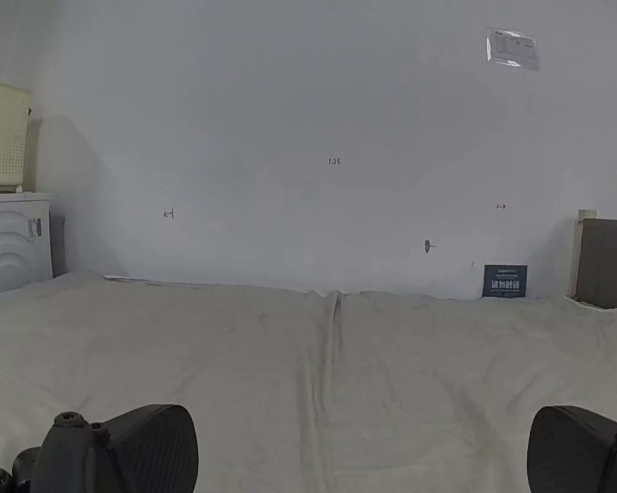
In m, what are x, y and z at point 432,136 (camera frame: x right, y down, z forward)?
(0.426, -0.391, 1.107)

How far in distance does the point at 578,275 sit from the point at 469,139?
2.116 feet

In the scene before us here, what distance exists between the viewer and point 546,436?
69mm

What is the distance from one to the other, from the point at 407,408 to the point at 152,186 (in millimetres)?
1241

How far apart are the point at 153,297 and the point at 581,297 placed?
4.638 ft

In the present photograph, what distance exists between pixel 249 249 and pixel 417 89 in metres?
0.842

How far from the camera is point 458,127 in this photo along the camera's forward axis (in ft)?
3.565

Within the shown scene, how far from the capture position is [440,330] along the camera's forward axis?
757mm

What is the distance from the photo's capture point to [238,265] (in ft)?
4.138

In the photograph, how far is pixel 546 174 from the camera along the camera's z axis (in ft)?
3.415

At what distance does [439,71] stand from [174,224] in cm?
115.3

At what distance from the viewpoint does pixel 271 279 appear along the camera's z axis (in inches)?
49.04

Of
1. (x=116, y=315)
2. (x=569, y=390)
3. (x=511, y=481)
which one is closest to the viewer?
(x=511, y=481)

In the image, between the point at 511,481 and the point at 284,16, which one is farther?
the point at 284,16

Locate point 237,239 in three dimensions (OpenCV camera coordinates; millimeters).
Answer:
(-262, -27, 1254)

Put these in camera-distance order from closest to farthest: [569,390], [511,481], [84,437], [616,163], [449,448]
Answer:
[84,437], [511,481], [449,448], [569,390], [616,163]

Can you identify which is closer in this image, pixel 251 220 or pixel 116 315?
pixel 116 315

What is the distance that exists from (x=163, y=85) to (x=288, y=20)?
22.25 inches

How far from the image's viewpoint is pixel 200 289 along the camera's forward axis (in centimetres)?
110.9

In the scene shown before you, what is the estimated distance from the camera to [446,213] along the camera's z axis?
44.36 inches

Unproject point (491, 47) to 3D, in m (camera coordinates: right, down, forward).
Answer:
(0.667, -0.769, 1.025)

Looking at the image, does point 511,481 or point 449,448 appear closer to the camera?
point 511,481

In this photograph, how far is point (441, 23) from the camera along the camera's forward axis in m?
1.049
